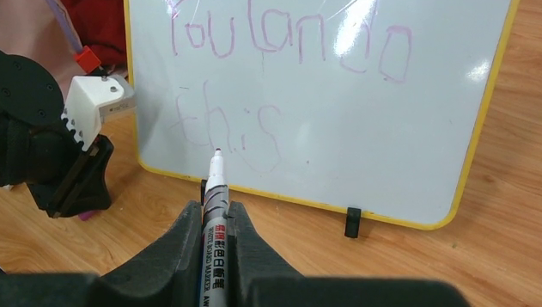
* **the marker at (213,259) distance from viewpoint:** 103 mm
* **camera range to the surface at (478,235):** 379 mm
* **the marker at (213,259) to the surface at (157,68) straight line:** 325 mm
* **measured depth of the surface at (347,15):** 319 mm
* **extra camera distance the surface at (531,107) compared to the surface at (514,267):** 95 mm
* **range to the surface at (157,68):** 386 mm
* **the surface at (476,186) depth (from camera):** 408 mm
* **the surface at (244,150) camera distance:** 389 mm
